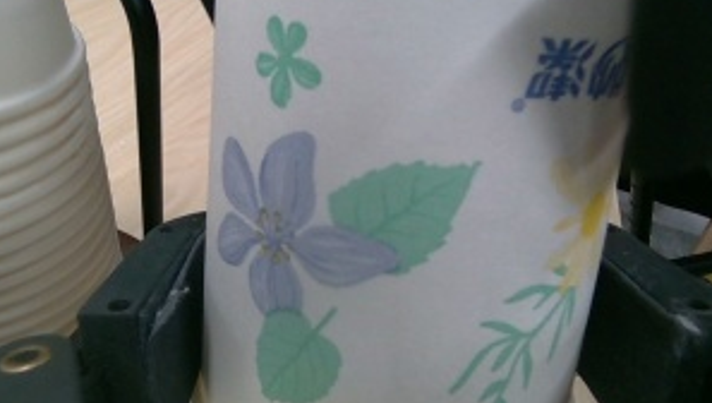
### Along the viewing direction, how far away is the spot at pixel [403, 389]? Roughly is fine. Reply in plain English.
Roughly 6 cm.

### What's the distance from my viewpoint to the single cup near [384, 166]? Roughly is fine. Reply in plain English.
The single cup near [384, 166] sits about 5 cm away.

### If I drew a straight line from the spot at pixel [379, 356] to the single cup near [384, 166], how long would it be? Roughly is fine. Reply in plain English.
2 cm

